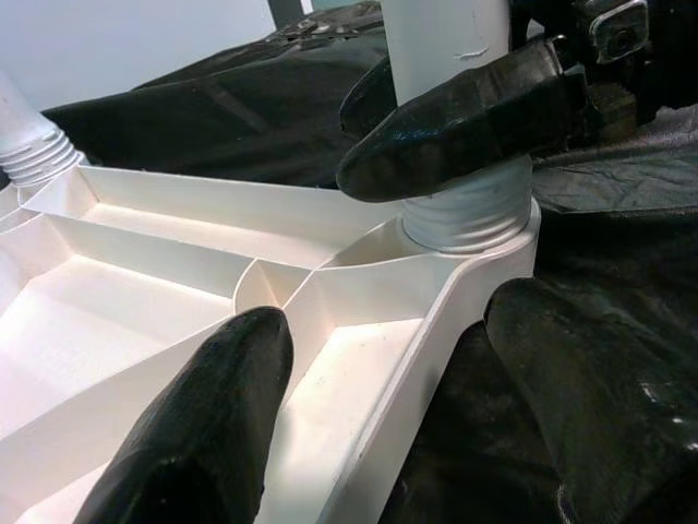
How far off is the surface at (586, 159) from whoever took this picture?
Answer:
approximately 0.234 m
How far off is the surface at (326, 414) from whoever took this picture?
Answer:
approximately 0.147 m
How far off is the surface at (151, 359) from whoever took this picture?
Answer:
approximately 0.144 m
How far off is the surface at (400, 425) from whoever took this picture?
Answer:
approximately 0.124 m
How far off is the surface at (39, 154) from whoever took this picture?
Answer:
approximately 0.280 m
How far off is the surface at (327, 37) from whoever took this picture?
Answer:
approximately 0.525 m
